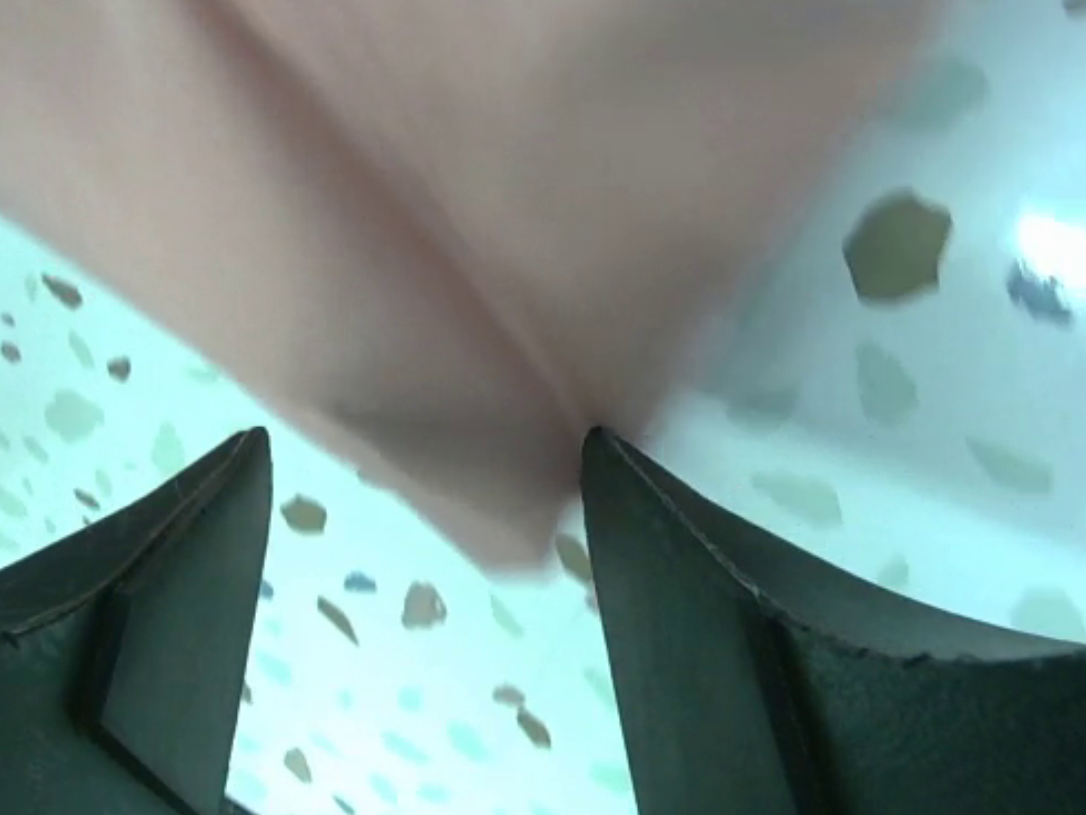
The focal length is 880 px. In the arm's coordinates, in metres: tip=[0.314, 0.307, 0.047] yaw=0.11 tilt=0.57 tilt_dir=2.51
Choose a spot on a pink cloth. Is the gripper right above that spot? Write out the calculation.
Pink cloth: at (431, 96)
Where the gripper would land: (480, 379)
Error right in the image ≈ -0.012 m
Error up in the image ≈ 0.052 m
Image right, in the arm's axes = (cos(yaw), sin(yaw)) = (cos(0.11), sin(0.11)) = (0.994, 0.110)
Image up, in the arm's axes = (-sin(yaw), cos(yaw)) = (-0.110, 0.994)
Move = error right × image right + error up × image up = -0.012 × (0.994, 0.110) + 0.052 × (-0.110, 0.994) = (-0.018, 0.050) m
Target = tip + move = (0.314, 0.307) + (-0.018, 0.050) = (0.296, 0.357) m
Length of the move = √((-0.018)² + 0.050²) = 0.053 m
Lined up (within 0.02 m)? 0.053 ≥ 0.02, so no
